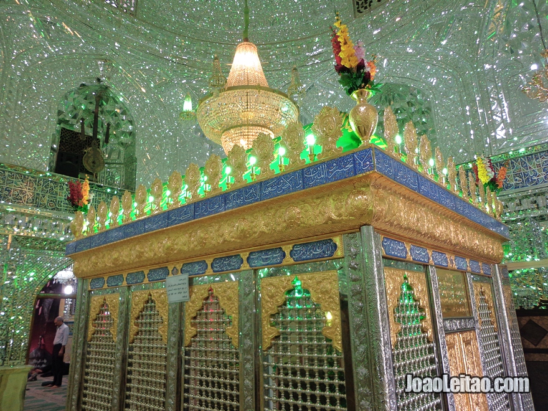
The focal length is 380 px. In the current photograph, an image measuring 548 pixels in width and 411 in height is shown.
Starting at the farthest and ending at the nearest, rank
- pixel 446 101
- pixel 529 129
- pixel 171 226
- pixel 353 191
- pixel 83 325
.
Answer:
pixel 446 101, pixel 529 129, pixel 83 325, pixel 171 226, pixel 353 191

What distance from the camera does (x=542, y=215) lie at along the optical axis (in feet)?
12.4

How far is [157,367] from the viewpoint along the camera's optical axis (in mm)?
2492

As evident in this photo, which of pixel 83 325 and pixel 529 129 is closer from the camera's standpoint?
pixel 83 325

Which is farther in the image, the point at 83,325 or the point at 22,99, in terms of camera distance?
the point at 22,99

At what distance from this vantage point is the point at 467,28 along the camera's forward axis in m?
4.84

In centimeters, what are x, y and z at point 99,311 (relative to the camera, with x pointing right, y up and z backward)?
(-144, -88, -315)

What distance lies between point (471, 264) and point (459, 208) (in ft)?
2.05

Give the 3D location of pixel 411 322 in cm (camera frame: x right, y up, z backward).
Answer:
(68, -57, -188)

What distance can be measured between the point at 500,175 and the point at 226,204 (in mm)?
2571

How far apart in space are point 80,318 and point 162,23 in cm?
507

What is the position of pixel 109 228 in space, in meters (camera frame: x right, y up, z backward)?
(-1.32, -0.19, -3.06)

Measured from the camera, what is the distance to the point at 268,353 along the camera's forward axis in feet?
6.31

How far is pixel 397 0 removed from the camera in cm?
563

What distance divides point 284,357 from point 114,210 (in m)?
1.92

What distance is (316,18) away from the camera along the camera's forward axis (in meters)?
6.58

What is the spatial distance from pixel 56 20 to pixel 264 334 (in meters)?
5.43

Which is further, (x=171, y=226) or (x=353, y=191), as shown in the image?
(x=171, y=226)

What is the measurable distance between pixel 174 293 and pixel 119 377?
2.63ft

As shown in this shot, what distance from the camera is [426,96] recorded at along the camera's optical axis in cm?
513

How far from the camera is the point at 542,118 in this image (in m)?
4.00

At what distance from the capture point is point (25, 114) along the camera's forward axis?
4.84 m

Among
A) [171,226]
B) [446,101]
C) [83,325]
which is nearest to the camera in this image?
[171,226]
